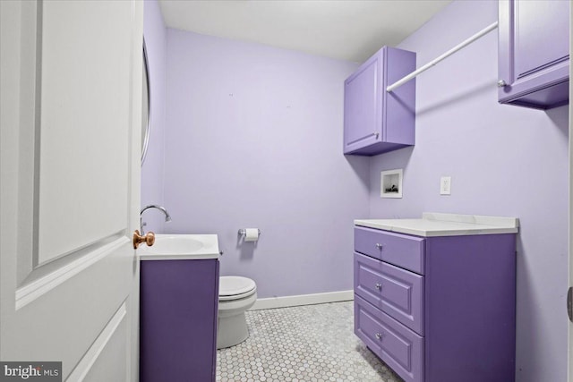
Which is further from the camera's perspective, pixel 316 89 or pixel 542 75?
pixel 316 89

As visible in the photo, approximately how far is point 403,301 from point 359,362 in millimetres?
567

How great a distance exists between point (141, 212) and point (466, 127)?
2.01 metres

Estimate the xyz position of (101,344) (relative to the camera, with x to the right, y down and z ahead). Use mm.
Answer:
(-375, 312, 520)

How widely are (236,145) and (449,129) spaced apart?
1631 millimetres

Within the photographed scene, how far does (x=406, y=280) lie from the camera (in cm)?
130

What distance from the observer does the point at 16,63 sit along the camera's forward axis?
28cm

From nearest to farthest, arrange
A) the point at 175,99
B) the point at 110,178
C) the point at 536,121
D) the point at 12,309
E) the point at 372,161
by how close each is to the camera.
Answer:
the point at 12,309, the point at 110,178, the point at 536,121, the point at 175,99, the point at 372,161

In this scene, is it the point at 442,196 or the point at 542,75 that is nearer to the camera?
the point at 542,75

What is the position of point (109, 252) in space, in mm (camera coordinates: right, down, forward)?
(-380, 133, 552)

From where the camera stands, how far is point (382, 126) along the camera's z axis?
6.51ft

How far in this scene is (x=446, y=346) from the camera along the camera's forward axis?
4.00 feet

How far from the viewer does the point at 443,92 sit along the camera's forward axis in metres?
1.80

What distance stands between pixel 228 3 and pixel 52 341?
2.12 meters

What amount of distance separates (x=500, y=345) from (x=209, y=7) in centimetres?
274

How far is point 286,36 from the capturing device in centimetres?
218

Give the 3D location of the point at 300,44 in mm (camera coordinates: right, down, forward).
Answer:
(124, -1316, 2301)

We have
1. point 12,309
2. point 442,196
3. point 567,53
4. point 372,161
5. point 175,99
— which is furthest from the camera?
point 372,161

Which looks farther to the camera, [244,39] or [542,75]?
[244,39]

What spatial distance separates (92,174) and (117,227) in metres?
0.18

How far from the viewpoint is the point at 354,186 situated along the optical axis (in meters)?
2.58

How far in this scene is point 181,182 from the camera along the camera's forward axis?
2.12 meters

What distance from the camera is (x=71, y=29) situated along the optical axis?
38cm
